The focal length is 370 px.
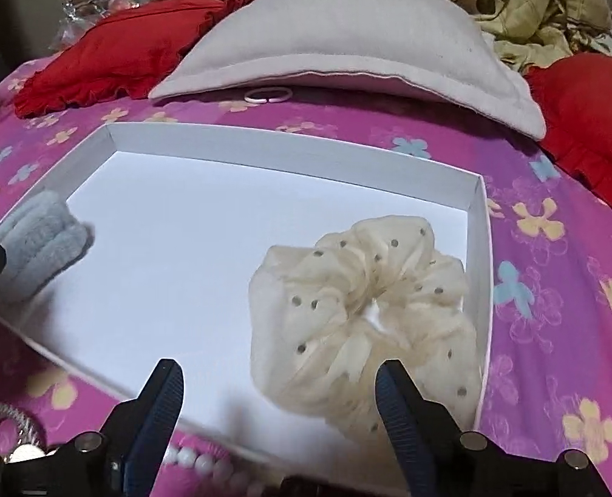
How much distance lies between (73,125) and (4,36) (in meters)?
1.540

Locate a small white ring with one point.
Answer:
[268,95]

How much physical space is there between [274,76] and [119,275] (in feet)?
0.821

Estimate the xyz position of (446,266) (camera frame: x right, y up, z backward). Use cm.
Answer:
(7.5, -0.9, -18.9)

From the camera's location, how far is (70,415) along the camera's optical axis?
0.526 ft

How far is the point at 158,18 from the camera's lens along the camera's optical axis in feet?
1.426

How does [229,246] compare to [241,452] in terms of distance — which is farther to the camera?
[229,246]

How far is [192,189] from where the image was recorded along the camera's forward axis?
284 mm

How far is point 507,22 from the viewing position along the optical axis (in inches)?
26.25

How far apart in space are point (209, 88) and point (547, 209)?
1.158ft

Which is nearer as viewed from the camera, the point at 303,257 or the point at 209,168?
the point at 303,257

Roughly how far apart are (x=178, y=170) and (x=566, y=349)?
319mm

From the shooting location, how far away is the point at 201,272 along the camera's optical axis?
8.91 inches

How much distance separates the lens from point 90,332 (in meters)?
0.196

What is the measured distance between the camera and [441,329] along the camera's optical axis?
0.161 m

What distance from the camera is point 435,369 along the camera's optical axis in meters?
0.149

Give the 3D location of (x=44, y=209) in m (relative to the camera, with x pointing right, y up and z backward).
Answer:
(-0.173, 0.029, -0.204)

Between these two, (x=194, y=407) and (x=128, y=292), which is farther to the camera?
(x=128, y=292)
